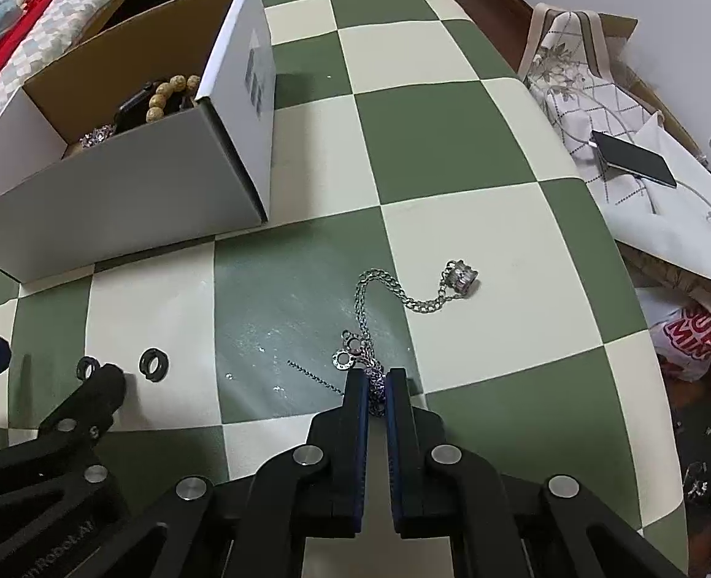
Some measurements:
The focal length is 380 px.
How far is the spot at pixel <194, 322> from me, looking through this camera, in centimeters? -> about 15.0 cm
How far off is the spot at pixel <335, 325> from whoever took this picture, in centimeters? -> about 14.3 cm
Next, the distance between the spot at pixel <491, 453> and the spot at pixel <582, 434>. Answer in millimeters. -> about 37 mm
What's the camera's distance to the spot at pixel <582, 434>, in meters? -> about 0.116 m
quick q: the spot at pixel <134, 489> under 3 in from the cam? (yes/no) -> no
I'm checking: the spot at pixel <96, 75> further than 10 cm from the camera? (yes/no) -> yes
